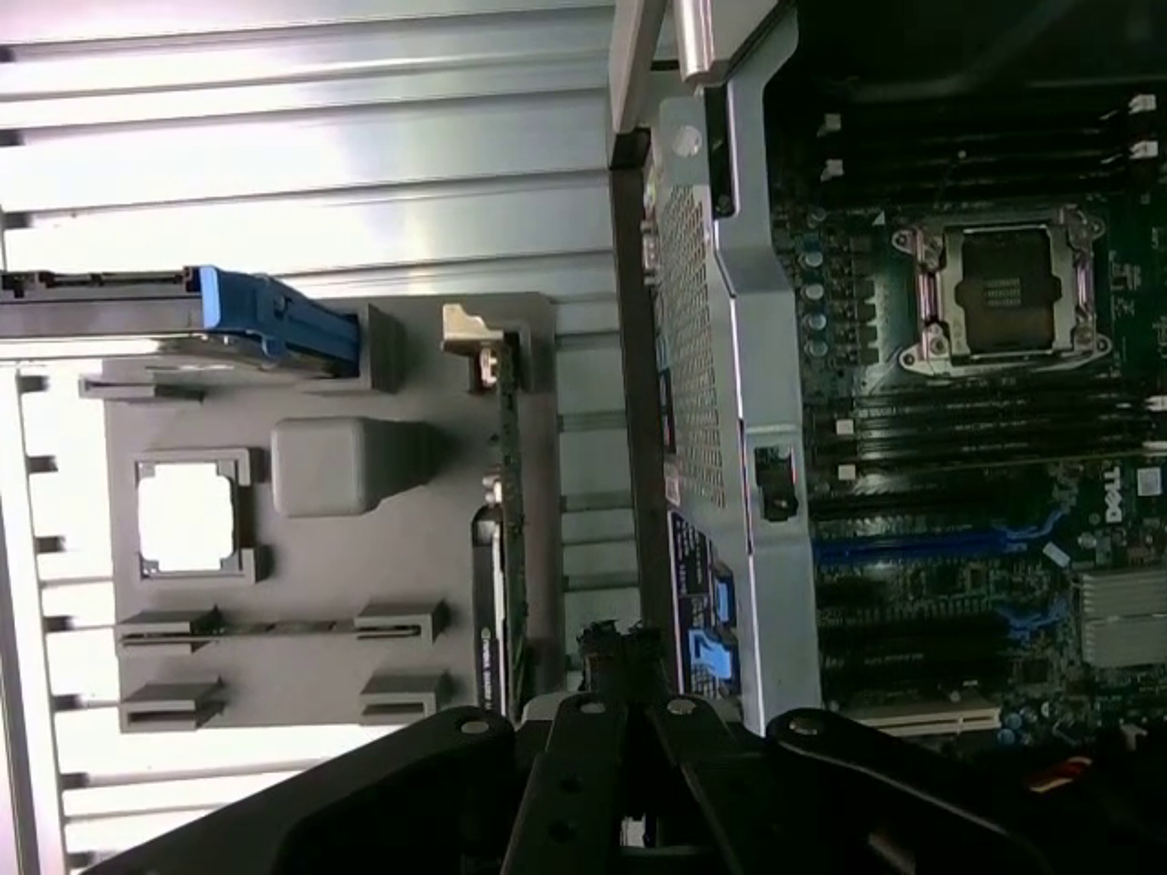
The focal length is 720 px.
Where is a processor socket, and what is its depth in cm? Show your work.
Position in the image: (1003, 277)
Endpoints: (917, 298), (1093, 285)
Apparent size = sqrt((1093 - 917)^2 + (298 - 285)^2) = 176 px
Physical size: about 8.5 cm
Distance from the camera = focal length * physical size / apparent size = 720 * 8.5 / 176 = 34.8 cm
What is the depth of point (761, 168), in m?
0.199
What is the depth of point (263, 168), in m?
0.349
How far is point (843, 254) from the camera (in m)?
0.330
